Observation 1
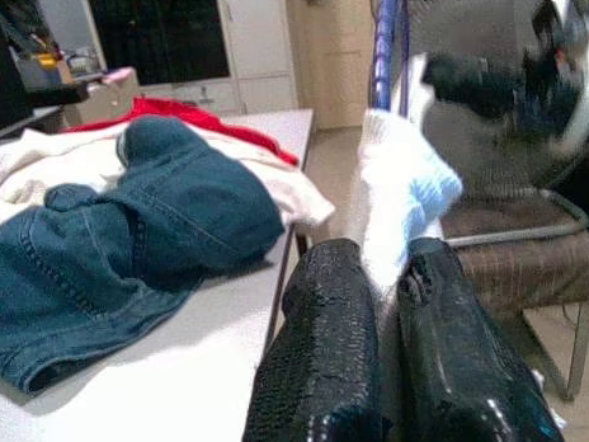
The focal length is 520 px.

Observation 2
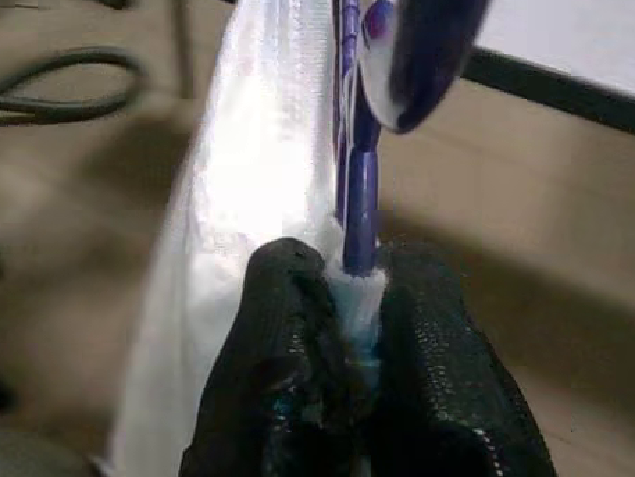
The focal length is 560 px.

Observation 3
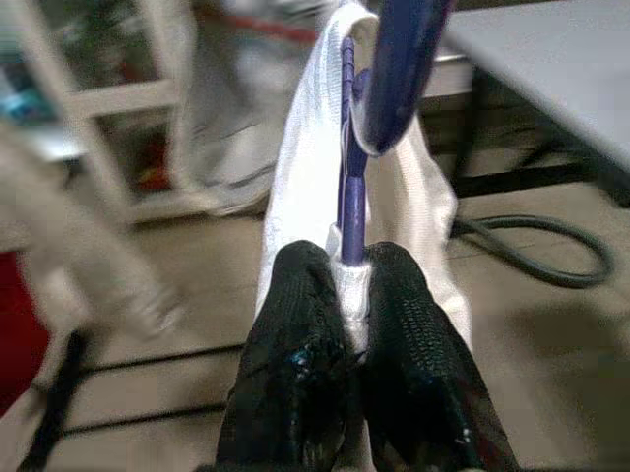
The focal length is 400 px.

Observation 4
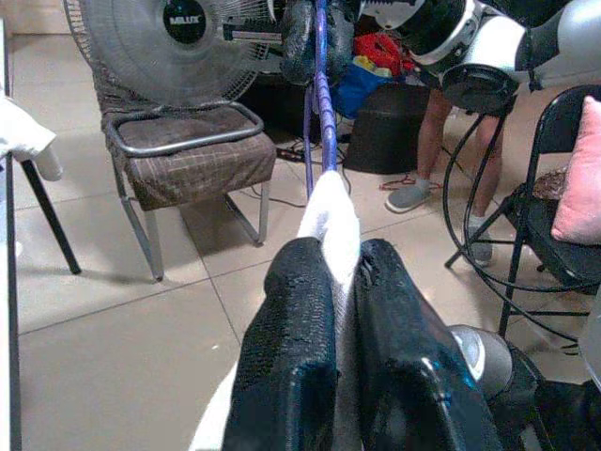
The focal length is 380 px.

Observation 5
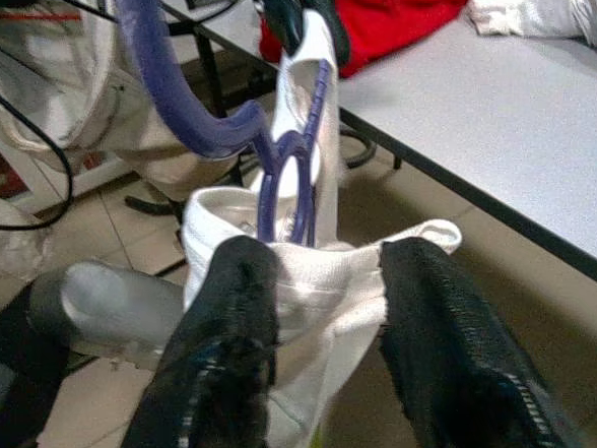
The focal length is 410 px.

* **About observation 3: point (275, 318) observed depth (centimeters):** 6.6
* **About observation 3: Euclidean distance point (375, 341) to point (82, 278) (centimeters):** 52.4
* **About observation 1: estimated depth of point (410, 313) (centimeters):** 7.1
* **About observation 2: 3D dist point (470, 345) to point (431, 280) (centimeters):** 1.1
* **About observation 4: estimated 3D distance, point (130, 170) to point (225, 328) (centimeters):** 49.8
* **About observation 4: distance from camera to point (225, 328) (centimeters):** 107.7
